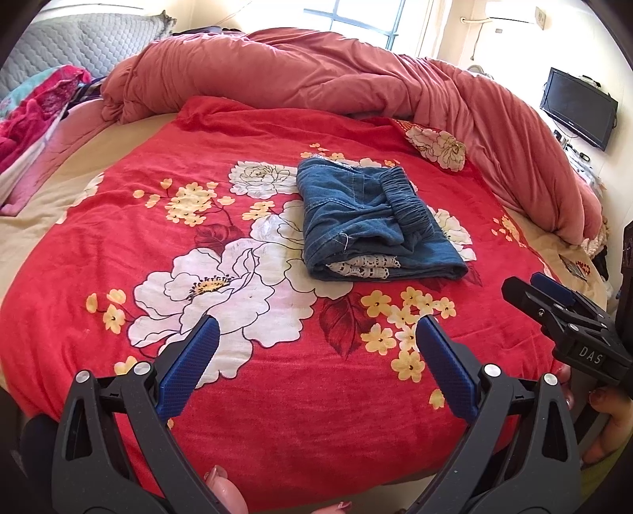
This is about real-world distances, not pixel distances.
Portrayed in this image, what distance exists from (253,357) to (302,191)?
17.8 cm

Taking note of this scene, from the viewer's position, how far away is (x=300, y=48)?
20.51 inches

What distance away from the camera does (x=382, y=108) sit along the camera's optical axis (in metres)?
0.53

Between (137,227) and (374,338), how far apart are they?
10.33 inches

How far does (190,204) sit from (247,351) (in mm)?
207

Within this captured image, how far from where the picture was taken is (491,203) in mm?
446

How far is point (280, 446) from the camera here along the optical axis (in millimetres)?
112

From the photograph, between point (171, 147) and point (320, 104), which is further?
point (320, 104)

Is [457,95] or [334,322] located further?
[457,95]

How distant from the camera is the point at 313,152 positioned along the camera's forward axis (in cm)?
43.9

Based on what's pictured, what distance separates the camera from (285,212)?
0.28m

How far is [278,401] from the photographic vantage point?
0.13 metres

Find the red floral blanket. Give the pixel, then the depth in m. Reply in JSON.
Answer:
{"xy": [118, 245], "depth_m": 0.187}

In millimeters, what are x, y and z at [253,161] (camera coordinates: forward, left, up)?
(375, 104, 152)

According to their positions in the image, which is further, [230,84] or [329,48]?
[329,48]

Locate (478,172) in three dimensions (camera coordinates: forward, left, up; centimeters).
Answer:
(52.1, -43.4, 21.6)

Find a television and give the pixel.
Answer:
(577, 106)

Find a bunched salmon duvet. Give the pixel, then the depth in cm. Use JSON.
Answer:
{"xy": [316, 79], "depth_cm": 50.2}

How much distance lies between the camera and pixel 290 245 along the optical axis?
0.24m

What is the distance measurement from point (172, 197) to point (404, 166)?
0.45m
